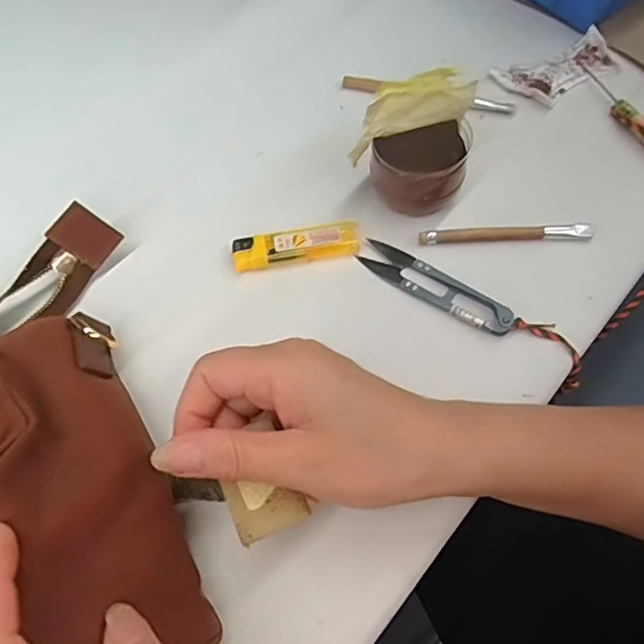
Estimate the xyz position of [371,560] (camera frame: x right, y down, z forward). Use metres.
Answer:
(0.025, 0.115, 0.280)

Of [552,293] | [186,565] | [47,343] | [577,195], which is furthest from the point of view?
[577,195]

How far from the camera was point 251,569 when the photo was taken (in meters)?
0.280

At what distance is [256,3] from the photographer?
49.4cm

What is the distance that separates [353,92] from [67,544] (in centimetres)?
34.3

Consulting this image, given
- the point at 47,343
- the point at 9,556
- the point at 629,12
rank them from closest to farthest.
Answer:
1. the point at 9,556
2. the point at 47,343
3. the point at 629,12

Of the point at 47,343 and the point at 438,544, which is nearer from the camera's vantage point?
the point at 438,544

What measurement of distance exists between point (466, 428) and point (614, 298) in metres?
0.180

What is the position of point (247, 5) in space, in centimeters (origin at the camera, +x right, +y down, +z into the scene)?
(-6.5, -28.0, 49.5)

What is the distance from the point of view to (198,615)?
25.5cm

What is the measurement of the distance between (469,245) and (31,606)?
0.281m

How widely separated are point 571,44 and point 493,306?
0.869 feet

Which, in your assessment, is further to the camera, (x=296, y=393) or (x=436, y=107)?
(x=436, y=107)

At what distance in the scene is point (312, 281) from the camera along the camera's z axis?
354 mm

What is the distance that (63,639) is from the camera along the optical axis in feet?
0.690

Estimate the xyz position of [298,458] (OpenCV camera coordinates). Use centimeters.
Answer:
(-0.9, 5.3, 22.6)

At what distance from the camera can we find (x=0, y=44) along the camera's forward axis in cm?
54.9

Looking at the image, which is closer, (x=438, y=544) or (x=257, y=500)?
(x=257, y=500)

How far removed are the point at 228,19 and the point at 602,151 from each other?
334mm

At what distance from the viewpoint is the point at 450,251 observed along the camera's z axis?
35.0 cm

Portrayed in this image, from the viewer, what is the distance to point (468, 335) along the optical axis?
1.085 ft

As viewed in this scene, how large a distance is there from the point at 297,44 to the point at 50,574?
0.417 m

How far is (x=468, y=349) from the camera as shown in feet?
1.075
